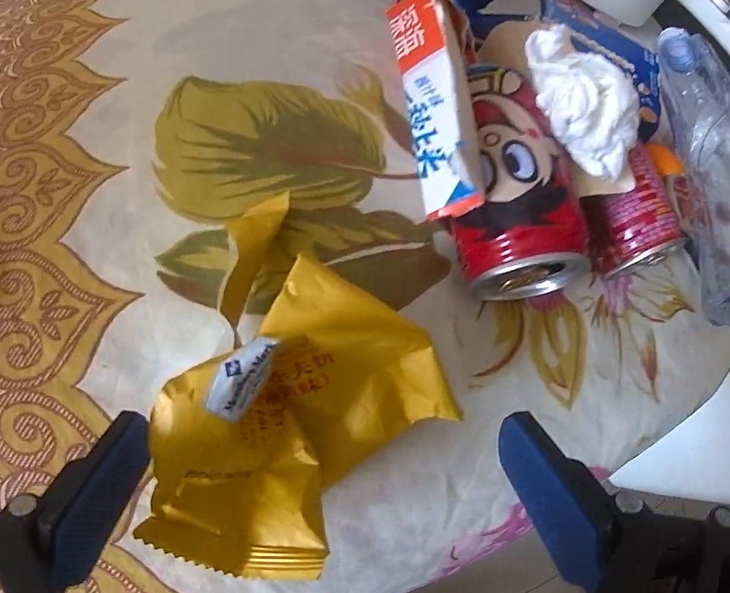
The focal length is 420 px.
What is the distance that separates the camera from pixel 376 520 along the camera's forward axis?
0.13 m

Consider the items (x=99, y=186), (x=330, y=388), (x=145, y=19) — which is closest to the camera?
(x=330, y=388)

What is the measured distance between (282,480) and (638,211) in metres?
0.17

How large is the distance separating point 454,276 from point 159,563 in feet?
0.52

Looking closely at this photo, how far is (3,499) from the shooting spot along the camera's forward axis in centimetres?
9.7

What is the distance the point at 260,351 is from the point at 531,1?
0.22 meters

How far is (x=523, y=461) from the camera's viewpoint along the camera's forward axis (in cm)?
9.5

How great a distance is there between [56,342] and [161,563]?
0.09 meters

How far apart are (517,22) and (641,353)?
0.611 ft

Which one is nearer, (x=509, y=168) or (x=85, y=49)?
(x=509, y=168)

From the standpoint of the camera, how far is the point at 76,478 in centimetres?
6.6

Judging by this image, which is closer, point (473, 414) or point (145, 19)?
point (473, 414)

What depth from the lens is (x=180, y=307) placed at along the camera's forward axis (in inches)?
5.45

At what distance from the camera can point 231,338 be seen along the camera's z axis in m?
0.14

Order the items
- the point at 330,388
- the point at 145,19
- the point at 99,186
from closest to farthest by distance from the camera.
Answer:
1. the point at 330,388
2. the point at 99,186
3. the point at 145,19

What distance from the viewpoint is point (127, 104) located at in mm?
158

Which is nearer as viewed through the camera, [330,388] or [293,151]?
[330,388]

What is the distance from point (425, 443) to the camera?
0.14 m

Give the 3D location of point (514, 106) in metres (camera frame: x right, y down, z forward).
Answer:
(0.057, -0.070, 0.135)

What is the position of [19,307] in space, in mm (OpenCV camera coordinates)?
(-135, 4, 121)

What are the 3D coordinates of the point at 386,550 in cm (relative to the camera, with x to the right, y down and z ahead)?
(1.0, 9.1, 12.9)

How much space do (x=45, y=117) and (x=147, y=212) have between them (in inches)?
3.61

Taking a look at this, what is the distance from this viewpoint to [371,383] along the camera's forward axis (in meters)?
0.13
